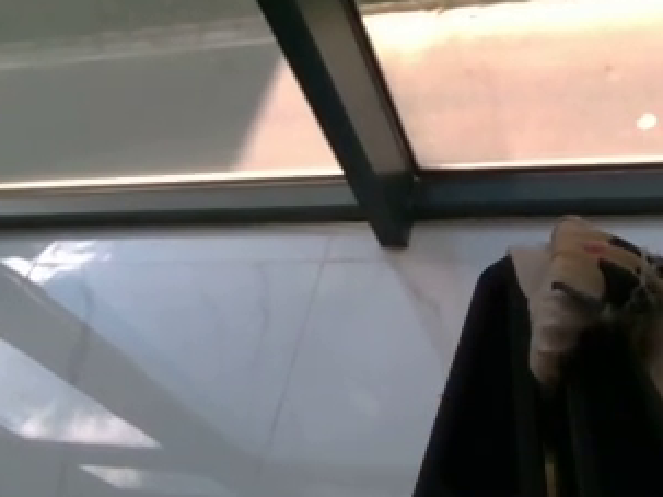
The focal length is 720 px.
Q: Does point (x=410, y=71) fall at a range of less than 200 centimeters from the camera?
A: Yes.
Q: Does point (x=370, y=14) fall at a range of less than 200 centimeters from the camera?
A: Yes.
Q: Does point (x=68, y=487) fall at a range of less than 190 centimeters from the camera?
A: Yes.
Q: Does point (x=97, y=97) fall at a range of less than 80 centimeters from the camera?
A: No.
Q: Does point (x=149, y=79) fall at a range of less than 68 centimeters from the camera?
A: No.
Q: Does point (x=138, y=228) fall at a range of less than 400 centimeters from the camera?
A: Yes.
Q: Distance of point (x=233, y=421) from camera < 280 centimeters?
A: Yes.
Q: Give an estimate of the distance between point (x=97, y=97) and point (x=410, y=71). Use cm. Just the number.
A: 71
